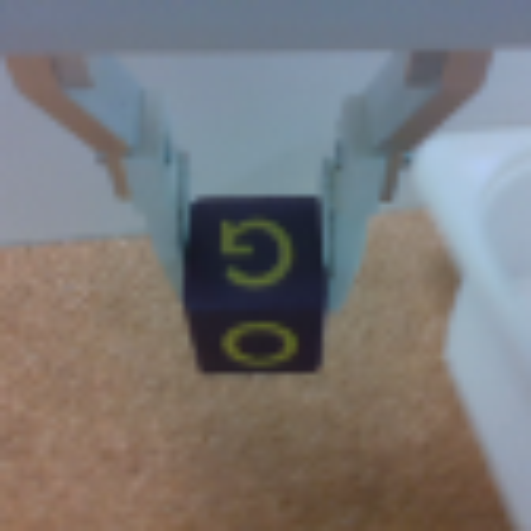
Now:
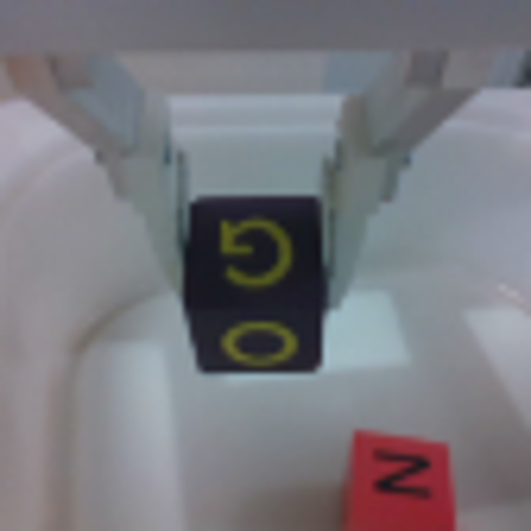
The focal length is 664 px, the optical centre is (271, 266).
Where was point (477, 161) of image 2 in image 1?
out of view
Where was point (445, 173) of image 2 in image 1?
out of view
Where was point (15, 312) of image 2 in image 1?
[474, 312]
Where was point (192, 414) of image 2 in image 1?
out of view
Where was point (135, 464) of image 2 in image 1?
out of view
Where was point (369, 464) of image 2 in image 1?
out of view
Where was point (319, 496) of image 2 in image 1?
out of view
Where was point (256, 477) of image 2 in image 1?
out of view
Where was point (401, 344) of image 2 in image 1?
out of view
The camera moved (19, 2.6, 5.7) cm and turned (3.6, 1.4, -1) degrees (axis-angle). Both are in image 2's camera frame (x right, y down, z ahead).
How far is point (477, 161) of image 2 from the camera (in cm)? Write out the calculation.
In image 1: out of view, so can't triangulate
Depth by eye ≈ 34.1 cm
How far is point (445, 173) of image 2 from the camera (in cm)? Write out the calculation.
In image 1: out of view, so can't triangulate
Depth by eye ≈ 34.4 cm
